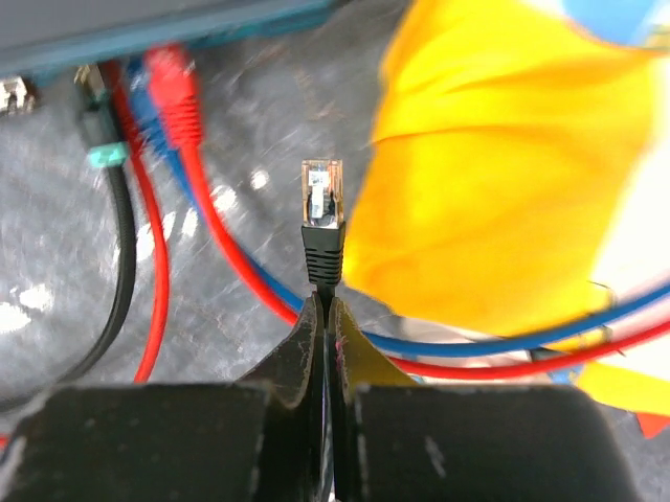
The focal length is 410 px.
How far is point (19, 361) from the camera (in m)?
0.22
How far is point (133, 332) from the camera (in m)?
0.21
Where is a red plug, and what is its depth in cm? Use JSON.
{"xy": [171, 68], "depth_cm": 12.8}
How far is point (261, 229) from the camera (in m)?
0.20
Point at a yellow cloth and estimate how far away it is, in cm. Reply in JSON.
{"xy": [513, 133], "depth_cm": 12.8}
